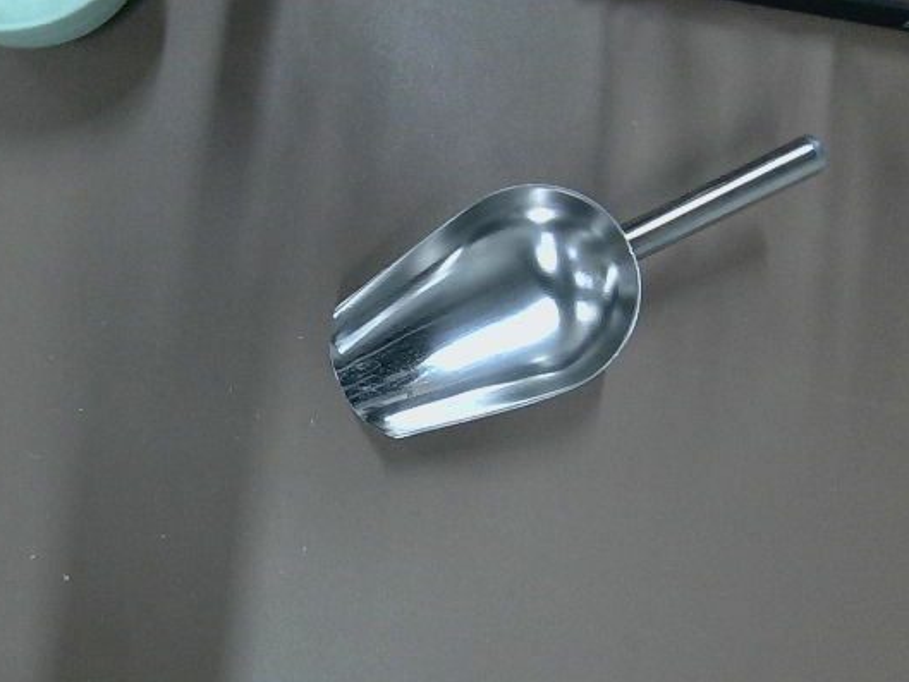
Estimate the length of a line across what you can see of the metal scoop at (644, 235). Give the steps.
Real span ≈ 24.2 cm
Opposite edges: (341, 387), (822, 147)
Span in the image = √((822 − 341)² + (387 − 147)²) = 538 px
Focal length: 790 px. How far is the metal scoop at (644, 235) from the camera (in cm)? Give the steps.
Depth = focal length × real span ÷ span in the image = 790 × 24.2 ÷ 538 = 35.5 cm
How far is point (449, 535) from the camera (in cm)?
39.7
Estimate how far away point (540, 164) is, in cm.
40.7
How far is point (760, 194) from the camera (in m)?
0.357
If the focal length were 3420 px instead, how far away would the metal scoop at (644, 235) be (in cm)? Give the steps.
Depth = focal length × real span ÷ span in the image = 3420 × 24.2 ÷ 538 = 153.8 cm
